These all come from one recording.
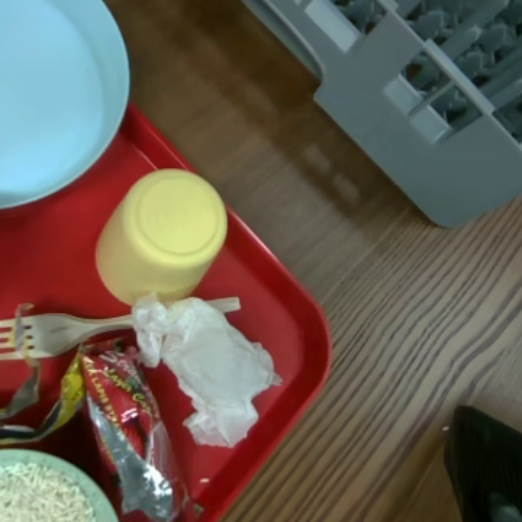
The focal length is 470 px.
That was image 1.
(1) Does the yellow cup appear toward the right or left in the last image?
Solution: left
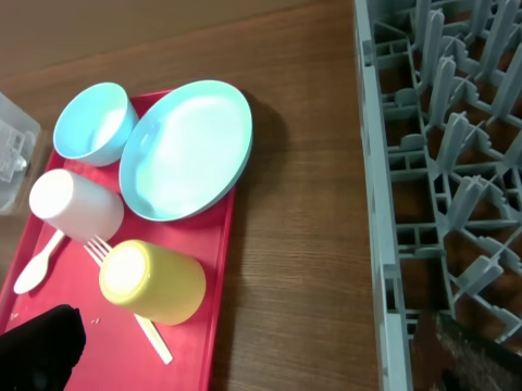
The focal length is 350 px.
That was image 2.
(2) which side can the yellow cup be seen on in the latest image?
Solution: left
